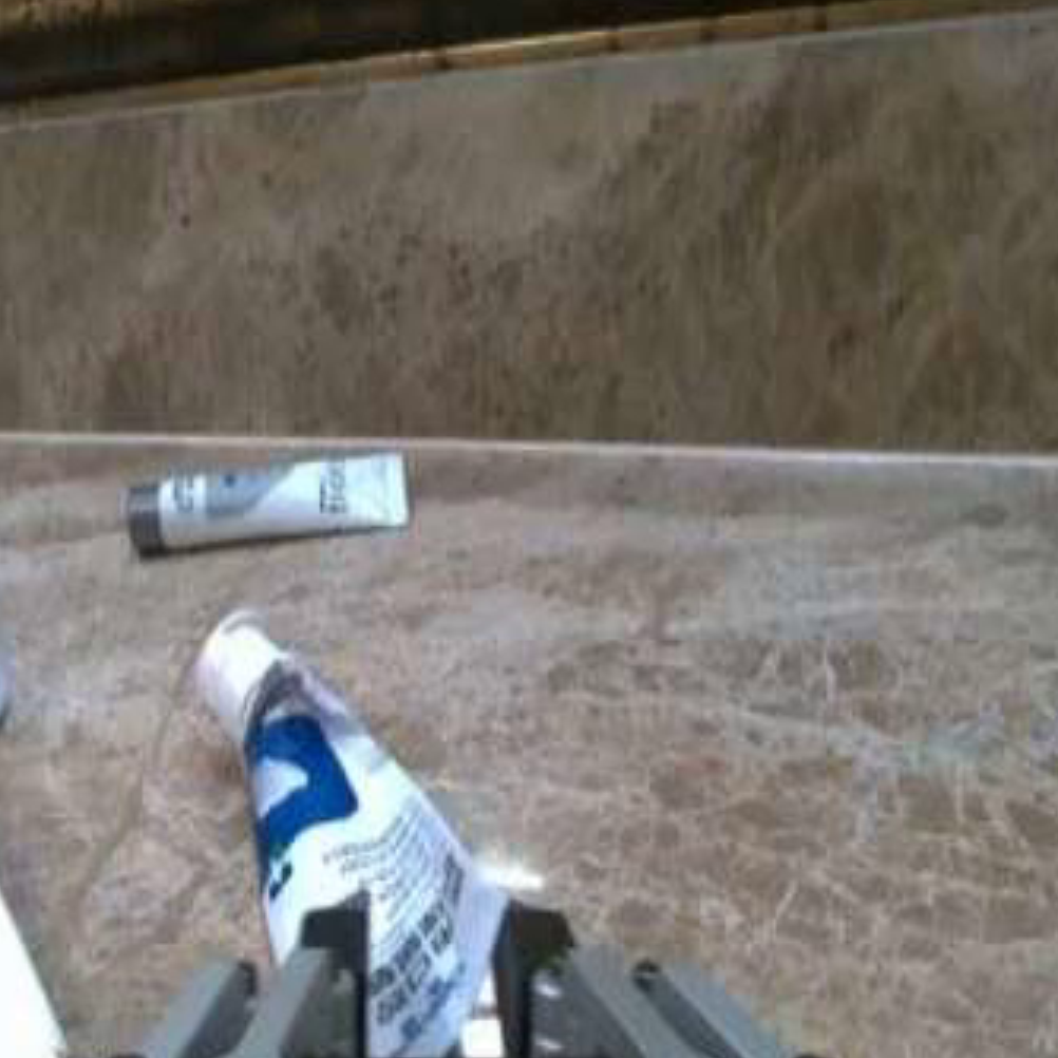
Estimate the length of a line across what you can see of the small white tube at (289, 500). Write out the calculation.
Physical span ≈ 11.6 cm
Endpoints: (127, 520), (404, 487)
Apparent span = √((404 - 127)² + (520 - 487)²) = 279 px
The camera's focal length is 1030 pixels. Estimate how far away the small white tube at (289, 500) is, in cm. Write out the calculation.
Depth = focal length × physical span / apparent span = 1030 × 11.6 / 279 = 42.8 cm
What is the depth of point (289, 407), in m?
0.502
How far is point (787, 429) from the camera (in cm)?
42.2
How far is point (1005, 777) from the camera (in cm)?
27.0
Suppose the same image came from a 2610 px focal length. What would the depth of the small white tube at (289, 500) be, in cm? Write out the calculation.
Depth = focal length × physical span / apparent span = 2610 × 11.6 / 279 = 108.5 cm
